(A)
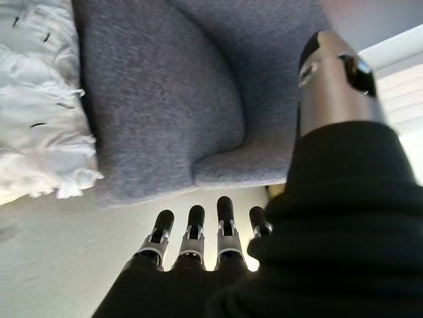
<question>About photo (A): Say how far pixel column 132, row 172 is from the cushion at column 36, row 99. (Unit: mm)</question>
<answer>185</answer>
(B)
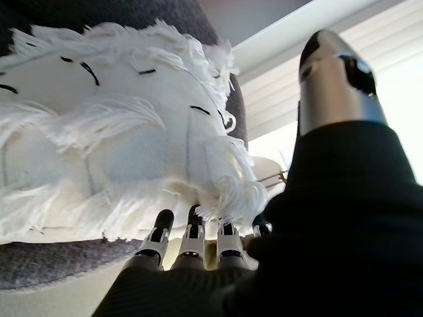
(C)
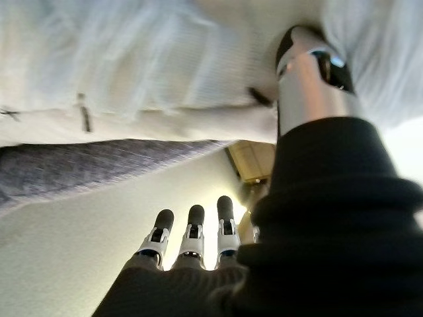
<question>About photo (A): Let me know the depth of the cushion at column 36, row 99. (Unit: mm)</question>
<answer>317</answer>
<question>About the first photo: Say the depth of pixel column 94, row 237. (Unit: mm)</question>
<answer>628</answer>
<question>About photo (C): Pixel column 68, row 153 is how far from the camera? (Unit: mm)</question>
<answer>239</answer>
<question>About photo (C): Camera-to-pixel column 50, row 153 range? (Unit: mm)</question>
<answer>240</answer>
